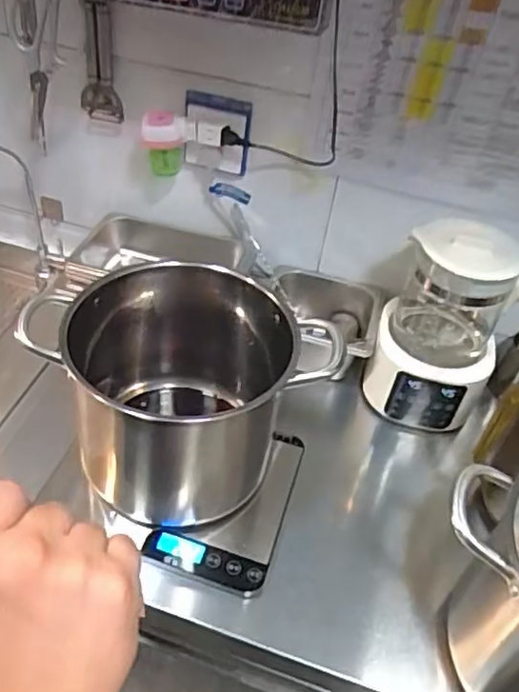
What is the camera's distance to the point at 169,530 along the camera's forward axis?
68.9 cm

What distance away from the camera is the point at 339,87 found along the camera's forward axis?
28.44 inches

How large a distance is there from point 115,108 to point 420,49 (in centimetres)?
38.0

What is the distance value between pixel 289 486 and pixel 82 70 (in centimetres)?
58.1

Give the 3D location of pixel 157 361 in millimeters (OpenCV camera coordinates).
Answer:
(-136, 20, 821)

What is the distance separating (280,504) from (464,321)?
1.093ft

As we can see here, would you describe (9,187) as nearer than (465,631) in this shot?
No

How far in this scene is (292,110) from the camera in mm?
756

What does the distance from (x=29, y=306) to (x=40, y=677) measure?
1.530 feet

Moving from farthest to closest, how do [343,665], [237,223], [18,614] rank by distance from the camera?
1. [237,223]
2. [343,665]
3. [18,614]

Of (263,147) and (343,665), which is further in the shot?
(263,147)

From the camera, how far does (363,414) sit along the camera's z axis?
0.888 metres

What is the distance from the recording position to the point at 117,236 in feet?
3.103

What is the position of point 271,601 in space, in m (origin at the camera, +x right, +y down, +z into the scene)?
(0.012, 0.281, 0.688)

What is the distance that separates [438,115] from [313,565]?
1.749 ft

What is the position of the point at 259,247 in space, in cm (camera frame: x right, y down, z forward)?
(-0.2, -14.1, 90.0)

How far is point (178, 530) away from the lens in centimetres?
69.7

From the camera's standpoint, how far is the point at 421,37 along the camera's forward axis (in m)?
0.655

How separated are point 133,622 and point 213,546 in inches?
17.88

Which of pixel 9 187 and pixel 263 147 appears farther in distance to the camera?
pixel 9 187

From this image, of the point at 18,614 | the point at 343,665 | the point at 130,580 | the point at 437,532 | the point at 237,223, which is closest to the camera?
the point at 18,614

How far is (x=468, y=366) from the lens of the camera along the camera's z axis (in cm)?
80.8

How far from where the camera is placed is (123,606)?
255 millimetres
